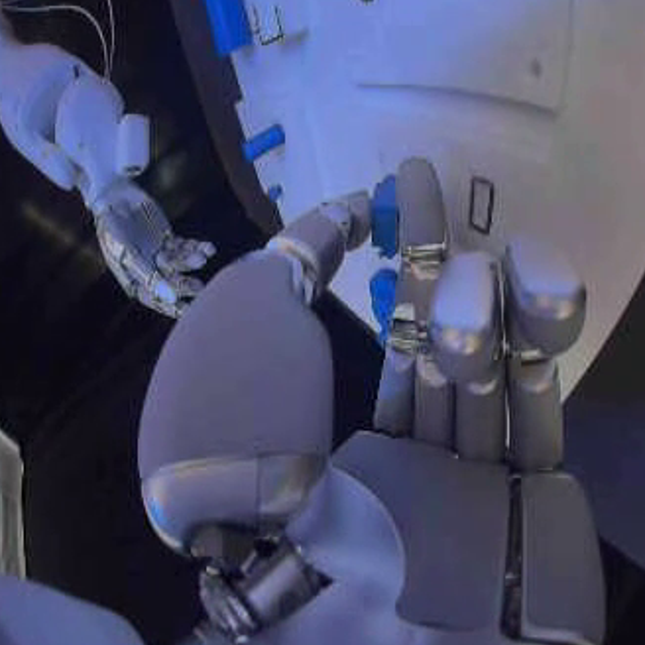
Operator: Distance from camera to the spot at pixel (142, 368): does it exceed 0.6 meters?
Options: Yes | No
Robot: Yes
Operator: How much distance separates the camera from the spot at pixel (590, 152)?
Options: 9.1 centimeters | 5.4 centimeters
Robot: 5.4 centimeters
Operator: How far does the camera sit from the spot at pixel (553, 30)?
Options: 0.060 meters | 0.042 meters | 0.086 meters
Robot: 0.042 meters
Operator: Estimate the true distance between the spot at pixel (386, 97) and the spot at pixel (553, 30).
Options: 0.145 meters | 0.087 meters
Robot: 0.087 meters
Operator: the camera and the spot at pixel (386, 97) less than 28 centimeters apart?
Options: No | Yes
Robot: Yes
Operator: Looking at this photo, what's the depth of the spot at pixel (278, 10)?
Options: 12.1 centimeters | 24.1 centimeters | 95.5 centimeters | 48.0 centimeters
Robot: 12.1 centimeters
